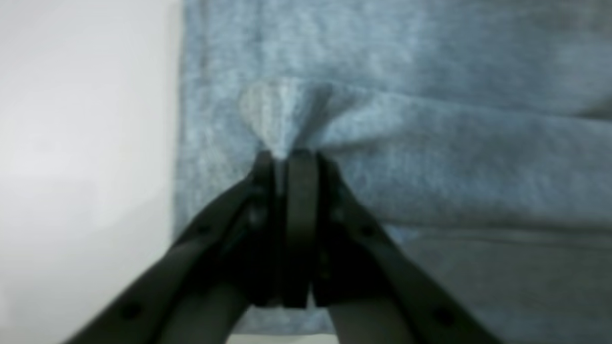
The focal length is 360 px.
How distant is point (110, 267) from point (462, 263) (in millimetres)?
165

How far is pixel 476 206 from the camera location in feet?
0.505

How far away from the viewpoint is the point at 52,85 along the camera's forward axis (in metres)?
0.153

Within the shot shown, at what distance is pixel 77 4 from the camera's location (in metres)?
0.150

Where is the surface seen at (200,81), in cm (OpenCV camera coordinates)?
(-4.5, -3.9, 15.6)

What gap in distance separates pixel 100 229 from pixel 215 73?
0.090 m

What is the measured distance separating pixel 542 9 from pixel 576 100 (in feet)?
0.149

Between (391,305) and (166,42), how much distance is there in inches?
5.71

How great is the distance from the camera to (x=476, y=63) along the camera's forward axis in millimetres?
165

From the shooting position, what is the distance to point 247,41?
15.8 centimetres

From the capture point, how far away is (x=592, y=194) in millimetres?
162

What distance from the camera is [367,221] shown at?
90 millimetres

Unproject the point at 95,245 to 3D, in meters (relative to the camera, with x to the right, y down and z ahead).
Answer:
(-0.100, 0.035, 0.166)

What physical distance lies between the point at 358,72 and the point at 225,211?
0.102 meters

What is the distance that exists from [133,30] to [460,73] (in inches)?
5.65

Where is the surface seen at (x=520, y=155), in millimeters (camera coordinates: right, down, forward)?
(94, -7, 161)

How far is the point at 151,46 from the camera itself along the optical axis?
159 mm

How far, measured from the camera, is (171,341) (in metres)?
0.060
